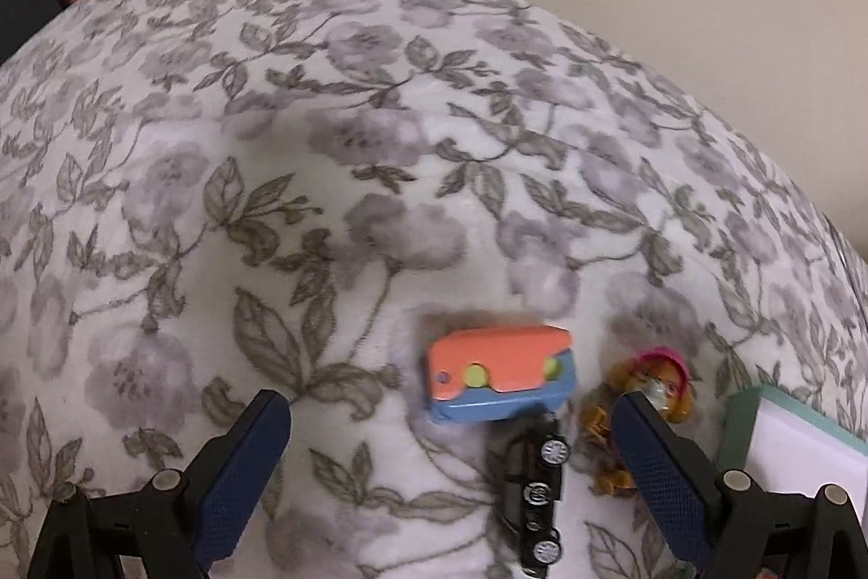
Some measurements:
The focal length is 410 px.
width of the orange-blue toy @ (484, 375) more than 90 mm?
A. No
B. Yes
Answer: A
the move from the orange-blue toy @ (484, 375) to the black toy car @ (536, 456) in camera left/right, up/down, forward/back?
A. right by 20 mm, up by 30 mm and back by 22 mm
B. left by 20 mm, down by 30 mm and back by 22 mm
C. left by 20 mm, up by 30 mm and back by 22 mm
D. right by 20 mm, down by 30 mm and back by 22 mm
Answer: D
